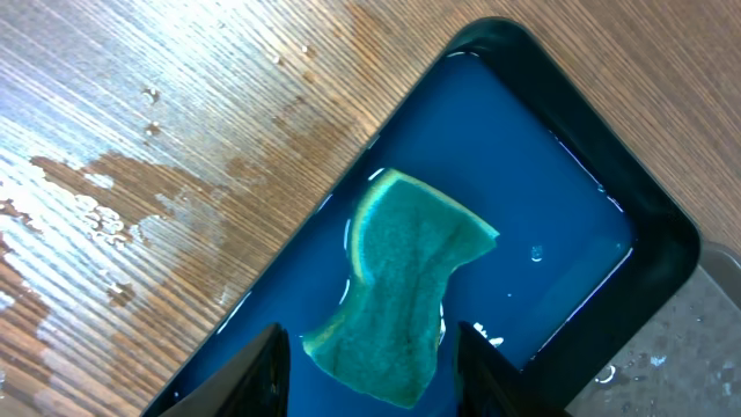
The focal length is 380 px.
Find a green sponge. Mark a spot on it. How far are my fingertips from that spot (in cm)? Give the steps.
Where the fingertips would meet: at (366, 342), depth ≈ 9.5 cm
Green sponge: at (418, 235), depth ≈ 18.8 cm
Ahead = object depth − fingertip depth = 18.8 − 9.5 = 9.3 cm
Right of the fingertips ≈ 2.5 cm
Down from the fingertips ≈ -2.1 cm
Distance = √(ahead² + right² + down²) = √(9.3² + 2.5² + (-2.1)²) = 9.9 cm
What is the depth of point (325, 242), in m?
0.210
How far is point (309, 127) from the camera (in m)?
0.198
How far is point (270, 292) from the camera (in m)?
0.210
